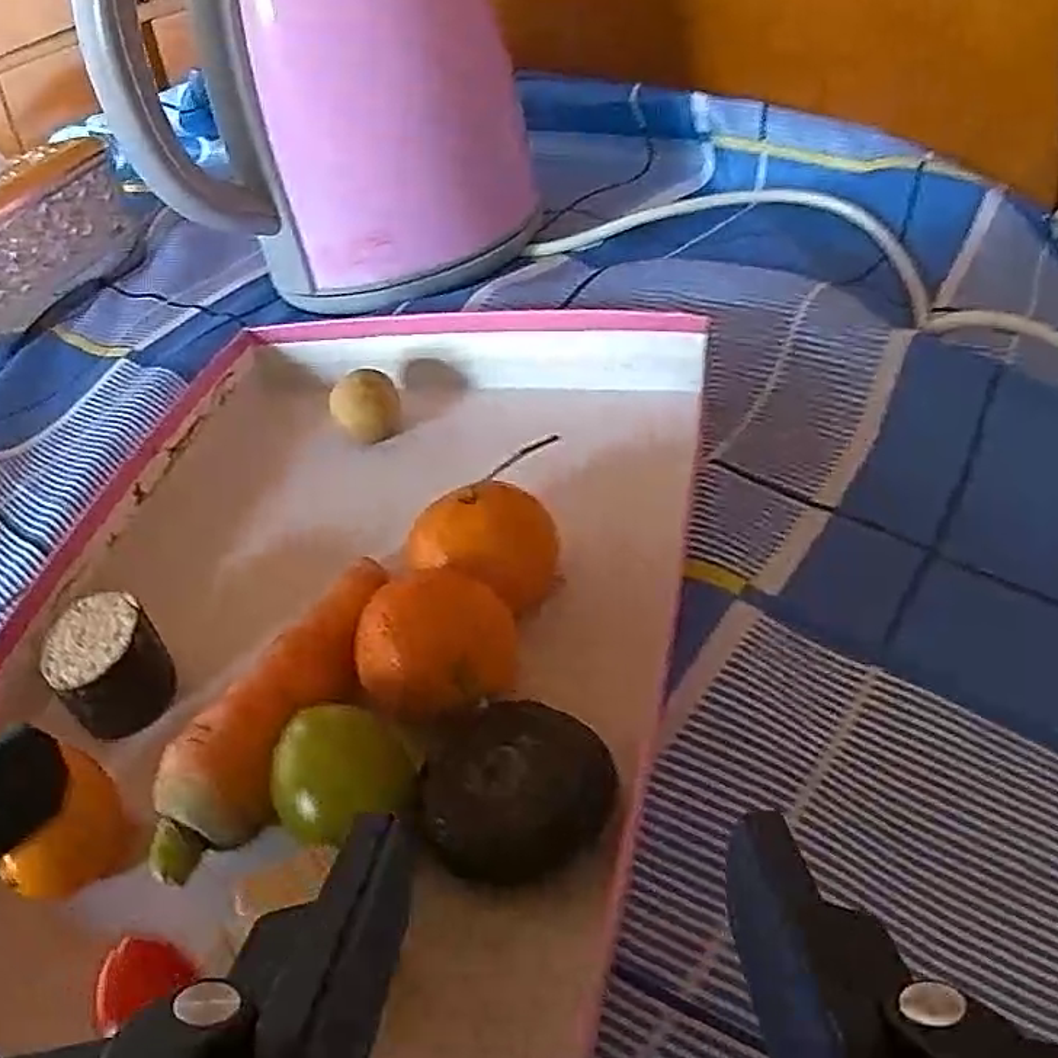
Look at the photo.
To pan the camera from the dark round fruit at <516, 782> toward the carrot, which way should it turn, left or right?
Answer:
left
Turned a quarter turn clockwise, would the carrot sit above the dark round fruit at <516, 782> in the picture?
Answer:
yes
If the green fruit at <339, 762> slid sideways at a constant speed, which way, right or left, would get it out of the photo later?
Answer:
right
